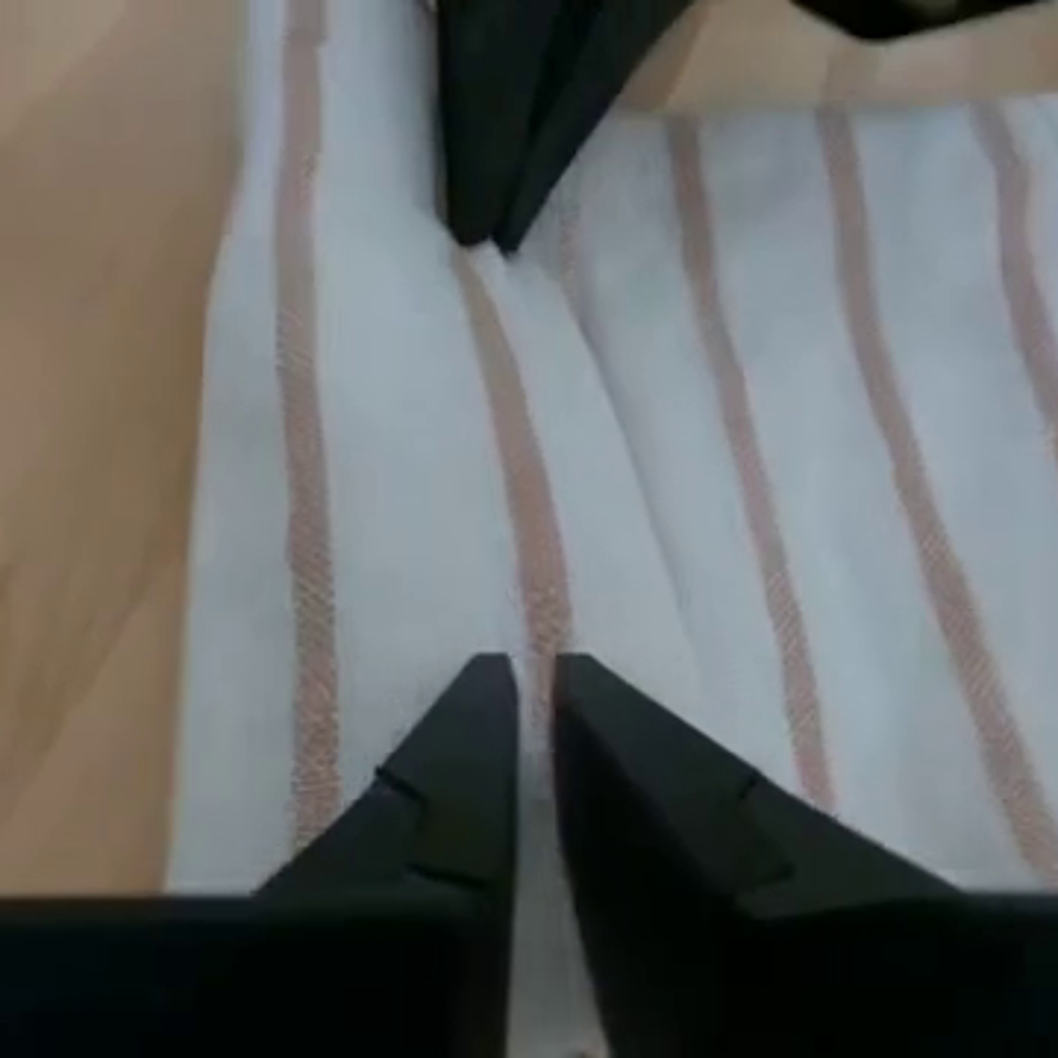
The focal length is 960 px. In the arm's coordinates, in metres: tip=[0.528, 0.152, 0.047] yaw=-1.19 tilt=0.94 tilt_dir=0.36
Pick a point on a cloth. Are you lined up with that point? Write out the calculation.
Cloth: at (794, 445)
Going straight down, the gripper lands at: (499, 813)
Gap right in the picture ≈ 0.052 m
Gap up in the picture ≈ 0.061 m
Picture right, in the arm's axes = (cos(yaw), sin(yaw)) = (cos(-1.19), sin(-1.19)) = (0.372, -0.928)
Picture up, in the arm's axes = (-sin(yaw), cos(yaw)) = (0.928, 0.372)
Move = gap right × picture right + gap up × picture up = 0.052 × (0.372, -0.928) + 0.061 × (0.928, 0.372) = (0.076, -0.026) m
Target = tip + move = (0.528, 0.152) + (0.076, -0.026) = (0.604, 0.126) m
Distance to move = √(0.076² + (-0.026)²) = 0.080 m
Lined up (within 0.02 m)? 0.080 ≥ 0.02, so no
